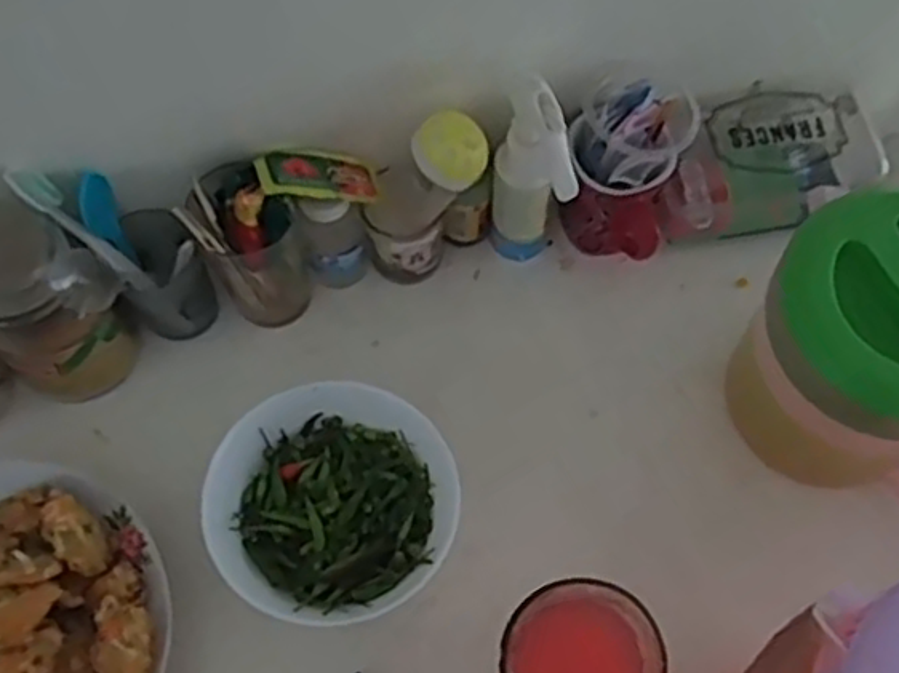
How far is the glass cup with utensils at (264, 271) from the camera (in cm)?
59.9
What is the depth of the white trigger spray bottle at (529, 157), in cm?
59.7
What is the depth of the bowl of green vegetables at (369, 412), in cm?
57.9
